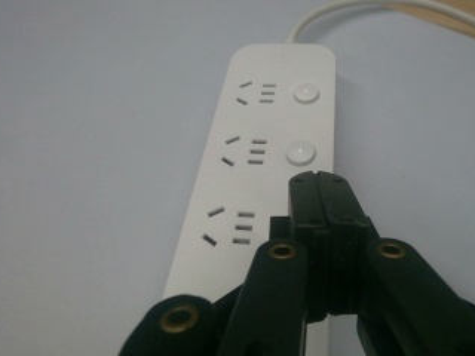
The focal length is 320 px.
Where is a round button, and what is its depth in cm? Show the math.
Location: (300, 153)
Endpoints: (287, 153), (315, 153)
Size in the image = 315 - 287 = 28 px
Actual size ≈ 1.4 cm
Distance = focal length * actual size / size in the image = 320 * 1.4 / 28 = 16.0 cm
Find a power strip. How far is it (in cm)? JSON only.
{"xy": [263, 149], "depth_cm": 16.8}
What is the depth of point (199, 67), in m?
0.254
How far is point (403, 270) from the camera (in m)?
0.064
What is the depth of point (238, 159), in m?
0.165
